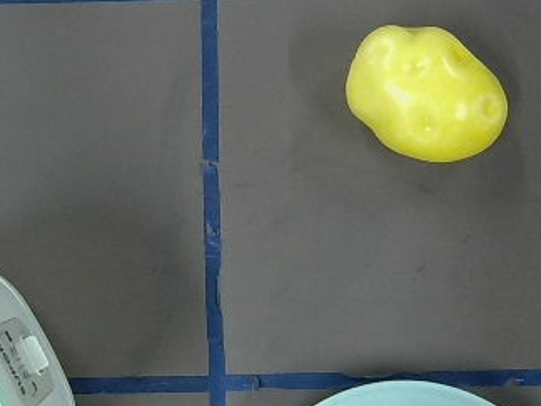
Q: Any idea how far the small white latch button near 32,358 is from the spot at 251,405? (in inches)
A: Close to 6 in.
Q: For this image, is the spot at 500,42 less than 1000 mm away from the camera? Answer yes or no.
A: yes
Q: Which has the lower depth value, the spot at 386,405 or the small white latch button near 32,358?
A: The small white latch button near 32,358 is nearer the lens.
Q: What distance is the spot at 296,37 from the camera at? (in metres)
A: It's roughly 0.48 m from the lens.
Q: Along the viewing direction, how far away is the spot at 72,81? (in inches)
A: Estimated at 19 in.
